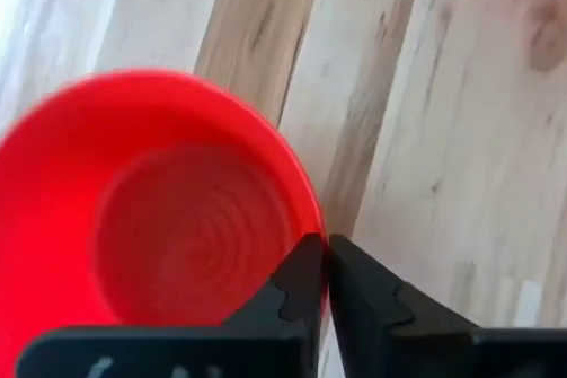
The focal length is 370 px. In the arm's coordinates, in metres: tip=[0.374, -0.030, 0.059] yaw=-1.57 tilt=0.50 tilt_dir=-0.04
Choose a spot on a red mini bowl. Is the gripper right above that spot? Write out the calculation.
Red mini bowl: pixel (143, 209)
Where the gripper would land: (316, 250)
Error right in the image ≈ -0.070 m
Error up in the image ≈ 0.016 m
Image right, in the arm's axes = (cos(yaw), sin(yaw)) = (cos(-1.57), sin(-1.57)) = (0.001, -1.000)
Image up, in the arm's axes = (-sin(yaw), cos(yaw)) = (1.000, 0.001)
Move = error right × image right + error up × image up = -0.070 × (0.001, -1.000) + 0.016 × (1.000, 0.001) = (0.016, 0.070) m
New position = tip + move = (0.374, -0.030) + (0.016, 0.070) = (0.390, 0.040) m
Length of the move = √(0.016² + 0.070²) = 0.072 m
Lined up (within 0.02 m)? 0.072 ≥ 0.02, so no
